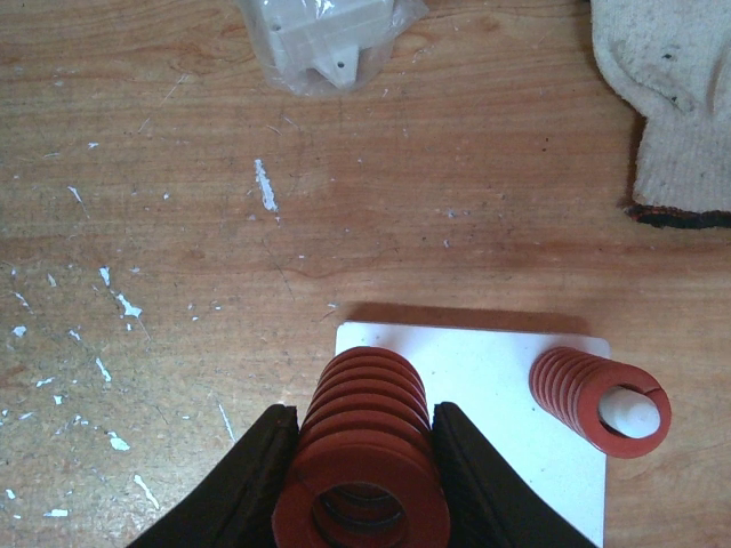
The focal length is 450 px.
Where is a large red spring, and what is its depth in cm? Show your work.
Pixel: (569, 379)
Endpoints: (544, 353), (662, 439)
Size in the image = √((662 - 544)² + (439 - 353)²) = 146 px
Real size ≈ 5.4 cm
Distance from the camera = focal length × real size / size in the image = 450 × 5.4 / 146 = 16.6 cm
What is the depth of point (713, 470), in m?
0.202
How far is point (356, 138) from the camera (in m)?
0.216
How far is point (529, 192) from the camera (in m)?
0.212
